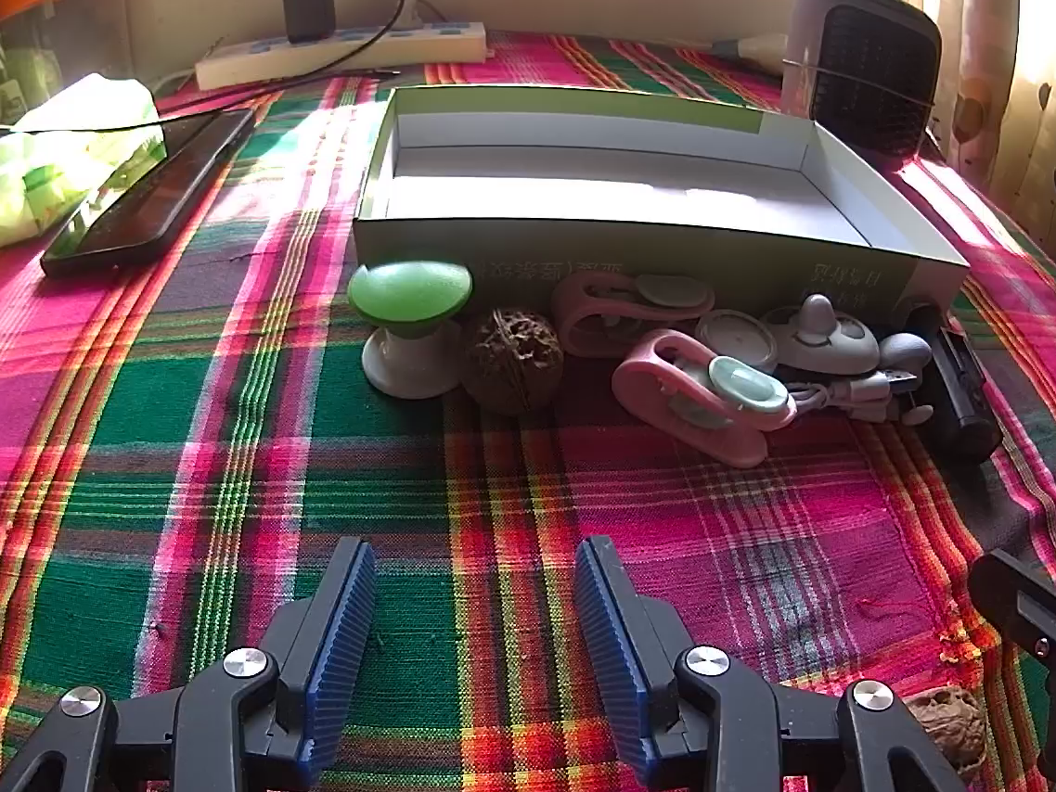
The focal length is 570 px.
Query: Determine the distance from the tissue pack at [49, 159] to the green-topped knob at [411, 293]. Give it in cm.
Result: 25.8 cm
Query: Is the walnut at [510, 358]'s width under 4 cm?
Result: Yes
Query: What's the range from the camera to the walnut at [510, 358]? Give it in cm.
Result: 14.4 cm
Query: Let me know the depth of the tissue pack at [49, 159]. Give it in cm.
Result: 23.0 cm
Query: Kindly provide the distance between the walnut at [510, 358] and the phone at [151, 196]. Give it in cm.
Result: 23.1 cm
